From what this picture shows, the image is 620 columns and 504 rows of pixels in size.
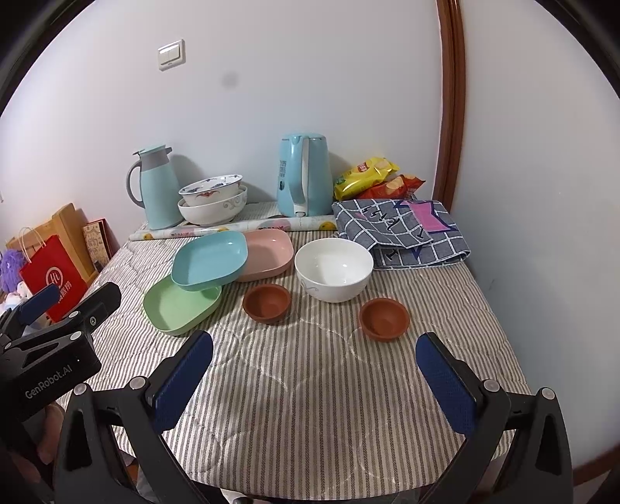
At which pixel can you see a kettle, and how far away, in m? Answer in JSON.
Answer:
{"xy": [304, 175], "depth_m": 0.498}

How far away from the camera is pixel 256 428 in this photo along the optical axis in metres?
0.22

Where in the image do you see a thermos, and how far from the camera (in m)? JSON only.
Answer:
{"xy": [155, 188], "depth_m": 0.527}

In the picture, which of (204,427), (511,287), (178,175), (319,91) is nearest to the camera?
(204,427)

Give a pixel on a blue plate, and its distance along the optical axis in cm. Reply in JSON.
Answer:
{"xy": [209, 262], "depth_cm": 41.0}

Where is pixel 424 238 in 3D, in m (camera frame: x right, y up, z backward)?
(0.225, 0.054, -0.456)

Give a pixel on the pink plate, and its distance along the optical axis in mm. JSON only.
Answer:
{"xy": [267, 252], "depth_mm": 486}

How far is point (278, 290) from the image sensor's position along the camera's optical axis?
14.43 inches

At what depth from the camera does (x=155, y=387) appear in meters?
0.06

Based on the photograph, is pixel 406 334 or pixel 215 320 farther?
pixel 215 320

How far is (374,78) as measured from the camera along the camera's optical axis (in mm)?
492

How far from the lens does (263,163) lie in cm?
63.8

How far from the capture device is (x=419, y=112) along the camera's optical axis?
1.787ft

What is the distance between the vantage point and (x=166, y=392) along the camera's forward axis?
64 millimetres

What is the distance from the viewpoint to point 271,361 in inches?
11.57

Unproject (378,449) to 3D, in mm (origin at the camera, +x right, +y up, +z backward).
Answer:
(70, -204, -198)

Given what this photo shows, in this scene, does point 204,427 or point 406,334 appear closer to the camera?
point 204,427

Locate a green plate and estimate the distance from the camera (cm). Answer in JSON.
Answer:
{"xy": [178, 308], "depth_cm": 36.4}

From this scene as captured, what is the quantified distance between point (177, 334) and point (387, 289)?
0.35 m

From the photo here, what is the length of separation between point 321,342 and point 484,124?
627 mm

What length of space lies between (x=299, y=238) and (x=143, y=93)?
2.247 feet

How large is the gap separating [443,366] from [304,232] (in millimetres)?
488
